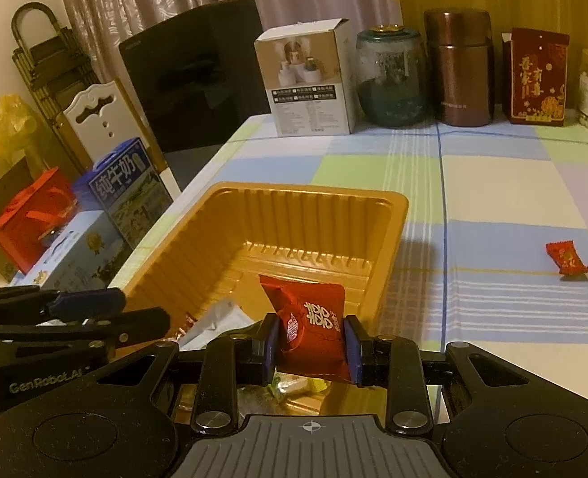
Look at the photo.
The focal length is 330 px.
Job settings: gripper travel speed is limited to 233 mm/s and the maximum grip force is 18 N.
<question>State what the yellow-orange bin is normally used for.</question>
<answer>Holding or storing items</answer>
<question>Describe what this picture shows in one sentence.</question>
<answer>A black gripper holds a small red packet over a yellow-orange bin on a table with a striped, pastel-coloured cover, with jars and boxes behind it.</answer>
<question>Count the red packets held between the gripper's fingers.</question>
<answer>One packet</answer>
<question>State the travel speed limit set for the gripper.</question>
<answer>The gripper's travel speed is limited to 233 mm/s.</answer>
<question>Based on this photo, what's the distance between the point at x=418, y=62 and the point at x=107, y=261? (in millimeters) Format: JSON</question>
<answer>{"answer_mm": 802}</answer>
